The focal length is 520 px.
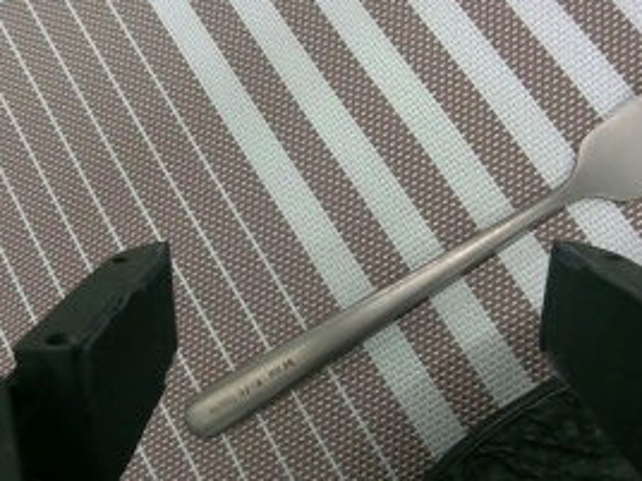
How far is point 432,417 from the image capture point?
0.473 feet

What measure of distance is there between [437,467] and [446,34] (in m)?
0.12

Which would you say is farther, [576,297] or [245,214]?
[245,214]

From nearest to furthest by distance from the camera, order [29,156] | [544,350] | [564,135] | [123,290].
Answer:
[123,290]
[544,350]
[564,135]
[29,156]

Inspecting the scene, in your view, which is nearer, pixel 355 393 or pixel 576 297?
pixel 576 297

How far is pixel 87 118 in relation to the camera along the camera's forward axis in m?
0.18

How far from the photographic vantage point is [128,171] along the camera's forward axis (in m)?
0.17

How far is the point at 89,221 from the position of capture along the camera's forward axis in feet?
0.56

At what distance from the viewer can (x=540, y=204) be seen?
0.474 feet

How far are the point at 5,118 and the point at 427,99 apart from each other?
0.15 m

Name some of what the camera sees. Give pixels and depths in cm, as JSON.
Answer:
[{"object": "fork", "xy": [480, 245], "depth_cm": 14.6}]

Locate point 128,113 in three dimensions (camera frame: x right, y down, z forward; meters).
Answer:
(-0.065, -0.043, 0.173)

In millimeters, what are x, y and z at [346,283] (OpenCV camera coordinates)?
(7, 13, 153)

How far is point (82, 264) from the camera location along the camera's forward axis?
0.554 feet

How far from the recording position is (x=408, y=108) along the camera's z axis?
0.16 m

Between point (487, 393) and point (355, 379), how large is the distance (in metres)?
0.04

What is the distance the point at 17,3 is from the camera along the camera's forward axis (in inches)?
7.40

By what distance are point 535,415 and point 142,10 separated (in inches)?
6.81
